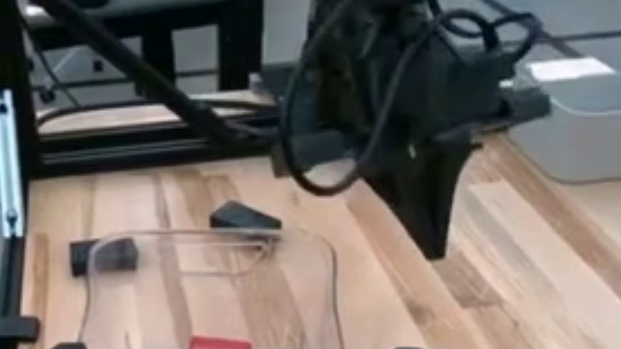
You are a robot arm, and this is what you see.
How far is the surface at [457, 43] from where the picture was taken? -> 18.1 inches.
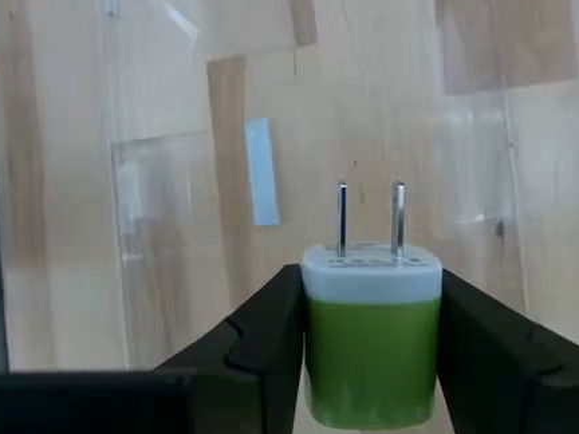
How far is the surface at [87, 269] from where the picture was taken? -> 7.1 inches.
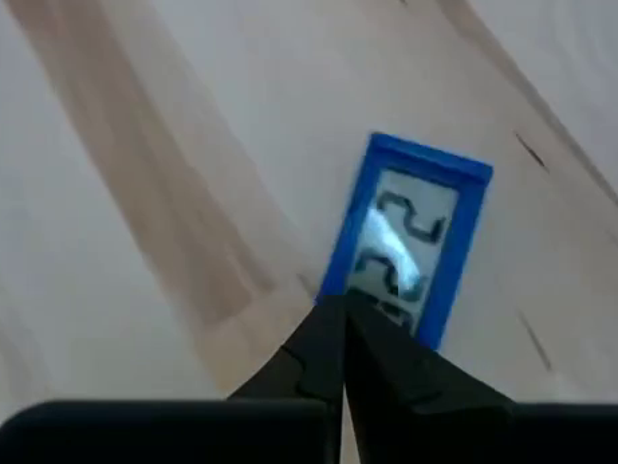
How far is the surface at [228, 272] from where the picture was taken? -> 5.1 inches.
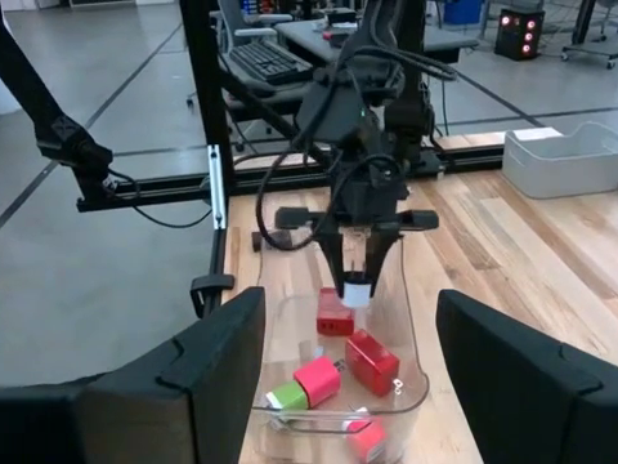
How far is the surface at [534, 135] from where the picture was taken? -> 35.8 inches.
